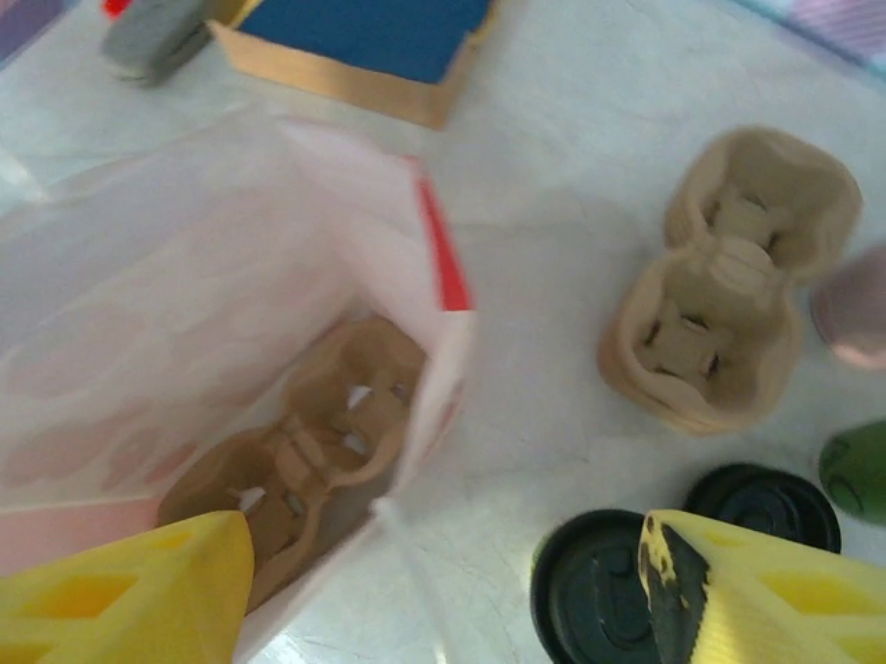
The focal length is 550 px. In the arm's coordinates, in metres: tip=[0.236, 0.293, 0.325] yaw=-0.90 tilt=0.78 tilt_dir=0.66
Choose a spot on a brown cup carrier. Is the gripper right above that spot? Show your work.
Brown cup carrier: at (281, 471)
Spot straight below the gripper: (438, 523)
Error right in the image ≈ -0.104 m
Error up in the image ≈ 0.034 m
Image right, in the arm's axes = (cos(yaw), sin(yaw)) = (cos(-0.90), sin(-0.90)) = (0.622, -0.783)
Image up, in the arm's axes = (-sin(yaw), cos(yaw)) = (0.783, 0.622)
Move = error right × image right + error up × image up = -0.104 × (0.622, -0.783) + 0.034 × (0.783, 0.622) = (-0.038, 0.103) m
Goal = tip + move = (0.236, 0.293) + (-0.038, 0.103) = (0.198, 0.396) m
Distance to move = √((-0.038)² + 0.103²) = 0.110 m
Lined up (within 0.02 m)? 0.110 ≥ 0.02, so no
